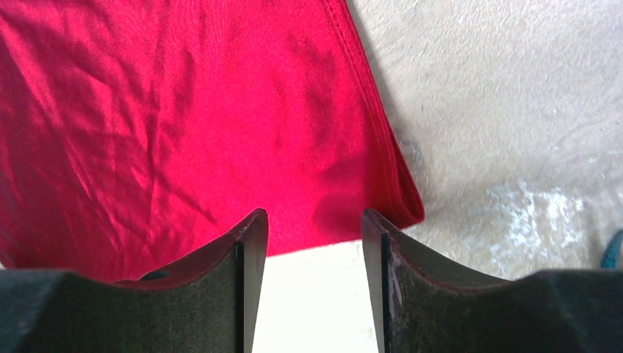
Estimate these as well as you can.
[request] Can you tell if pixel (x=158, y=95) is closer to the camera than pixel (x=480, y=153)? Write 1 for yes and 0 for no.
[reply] 0
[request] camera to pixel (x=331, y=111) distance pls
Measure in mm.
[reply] 147
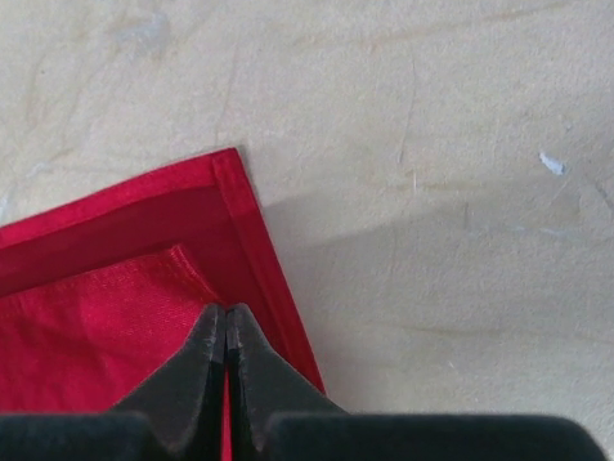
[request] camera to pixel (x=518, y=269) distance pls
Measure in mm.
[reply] 173
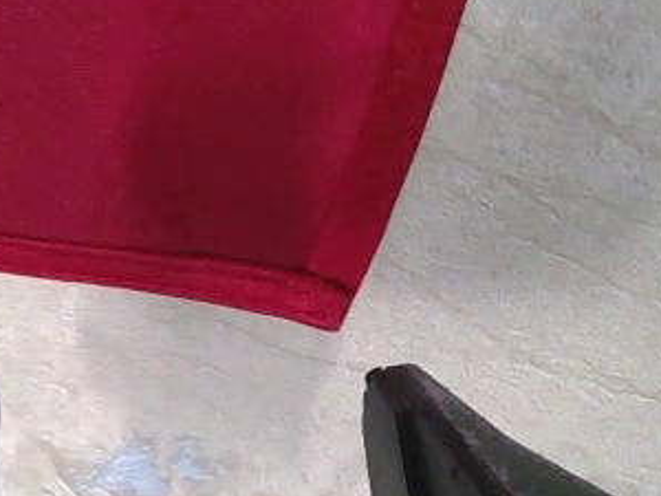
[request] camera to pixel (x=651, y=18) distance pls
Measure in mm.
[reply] 138
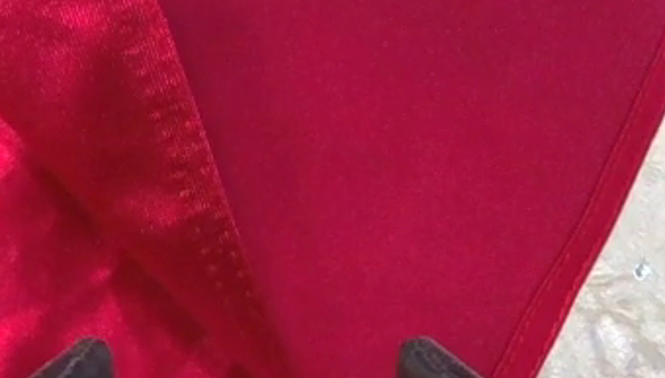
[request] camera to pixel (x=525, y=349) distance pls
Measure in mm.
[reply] 190
